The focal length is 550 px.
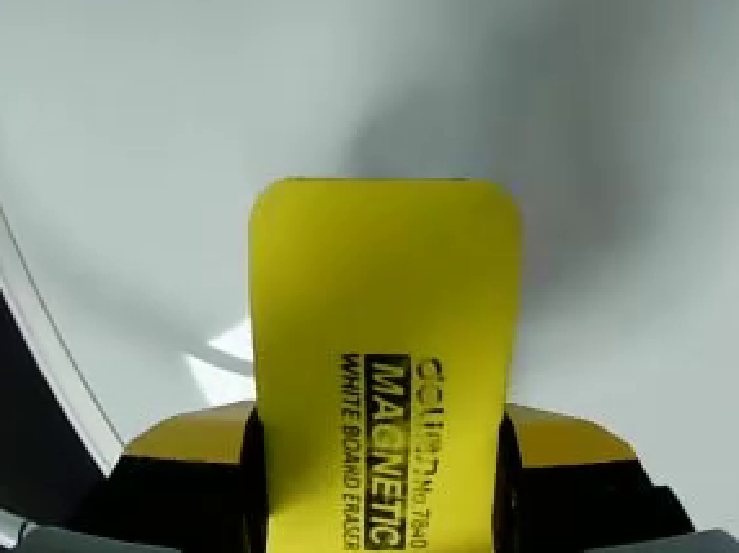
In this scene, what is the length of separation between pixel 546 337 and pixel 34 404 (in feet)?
0.643

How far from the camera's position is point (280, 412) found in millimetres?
93

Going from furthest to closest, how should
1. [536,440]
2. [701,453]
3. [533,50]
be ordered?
[701,453] > [533,50] > [536,440]

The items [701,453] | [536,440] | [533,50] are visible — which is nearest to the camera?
[536,440]

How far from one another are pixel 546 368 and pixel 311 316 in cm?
11.3

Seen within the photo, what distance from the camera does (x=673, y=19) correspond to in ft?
0.507

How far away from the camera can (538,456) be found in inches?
3.29

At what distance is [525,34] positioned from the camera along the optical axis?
15.8 cm

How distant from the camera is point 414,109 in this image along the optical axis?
0.538ft

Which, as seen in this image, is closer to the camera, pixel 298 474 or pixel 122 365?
pixel 298 474

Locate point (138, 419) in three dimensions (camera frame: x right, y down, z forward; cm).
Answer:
(-8.5, 5.6, 18.6)

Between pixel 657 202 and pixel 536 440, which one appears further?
pixel 657 202

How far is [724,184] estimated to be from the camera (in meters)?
0.163

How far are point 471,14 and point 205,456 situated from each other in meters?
0.148

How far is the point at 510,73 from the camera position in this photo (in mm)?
161

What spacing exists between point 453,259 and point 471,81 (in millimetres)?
94

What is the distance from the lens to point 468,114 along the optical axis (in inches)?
6.44

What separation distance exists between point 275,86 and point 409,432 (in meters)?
0.119

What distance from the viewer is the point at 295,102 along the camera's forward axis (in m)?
0.165

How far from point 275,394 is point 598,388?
0.129 m

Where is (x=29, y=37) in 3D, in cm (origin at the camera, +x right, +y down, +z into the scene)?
(-13.2, -8.5, 16.4)

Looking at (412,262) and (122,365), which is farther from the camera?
(122,365)

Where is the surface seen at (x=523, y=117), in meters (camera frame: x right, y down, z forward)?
(0.049, -0.049, 0.163)
